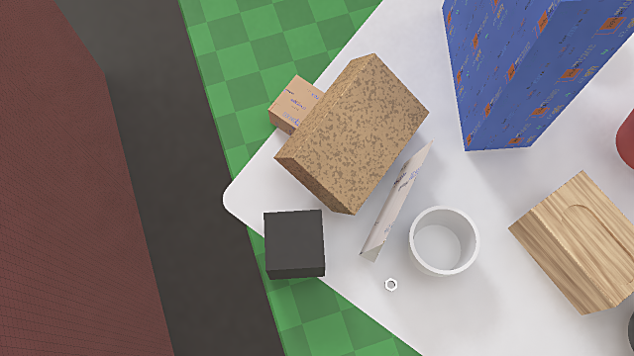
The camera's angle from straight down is 18°.
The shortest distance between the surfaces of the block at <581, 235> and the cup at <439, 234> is 3.8 cm.
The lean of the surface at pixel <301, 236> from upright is 90°.
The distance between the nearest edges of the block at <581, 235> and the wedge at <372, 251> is 9.1 cm.
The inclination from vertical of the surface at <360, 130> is 58°.
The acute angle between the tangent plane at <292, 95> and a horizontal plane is 0°.
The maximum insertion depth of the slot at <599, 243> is 0.4 cm.
